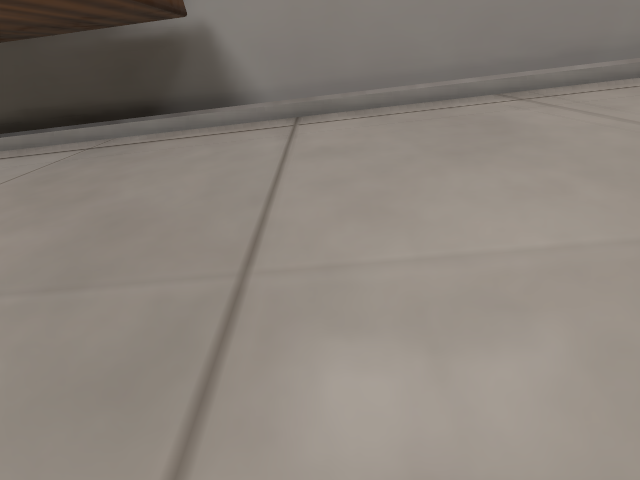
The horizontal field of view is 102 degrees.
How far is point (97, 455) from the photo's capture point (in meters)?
0.06

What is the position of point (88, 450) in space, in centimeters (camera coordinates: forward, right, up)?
(6.3, -5.6, -5.1)

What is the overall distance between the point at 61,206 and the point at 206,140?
0.18m

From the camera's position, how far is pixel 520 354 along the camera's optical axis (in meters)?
0.07

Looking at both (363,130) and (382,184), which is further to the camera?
(363,130)

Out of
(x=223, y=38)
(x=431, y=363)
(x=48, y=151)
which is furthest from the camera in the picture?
(x=223, y=38)

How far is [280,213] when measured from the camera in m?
0.15

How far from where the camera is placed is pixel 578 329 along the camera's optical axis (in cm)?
7.5

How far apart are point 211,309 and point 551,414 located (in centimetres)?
10.2

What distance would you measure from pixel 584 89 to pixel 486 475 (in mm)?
506

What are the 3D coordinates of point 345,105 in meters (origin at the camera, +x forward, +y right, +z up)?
(0.394, 0.039, 0.206)

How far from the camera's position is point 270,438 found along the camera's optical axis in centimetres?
6.1

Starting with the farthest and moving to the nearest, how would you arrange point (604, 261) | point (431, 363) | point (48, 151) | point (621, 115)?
point (48, 151) → point (621, 115) → point (604, 261) → point (431, 363)

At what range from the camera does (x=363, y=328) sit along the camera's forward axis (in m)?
0.08

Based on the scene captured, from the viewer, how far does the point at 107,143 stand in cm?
38.8

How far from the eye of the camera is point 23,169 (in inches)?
12.12

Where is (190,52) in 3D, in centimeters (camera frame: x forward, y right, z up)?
(50.0, -25.1, 36.4)

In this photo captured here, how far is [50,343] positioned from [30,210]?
0.575ft

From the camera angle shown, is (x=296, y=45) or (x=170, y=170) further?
(x=296, y=45)

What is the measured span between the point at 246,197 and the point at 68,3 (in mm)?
348

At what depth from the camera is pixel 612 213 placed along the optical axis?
118 mm

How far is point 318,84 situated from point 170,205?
0.47 meters
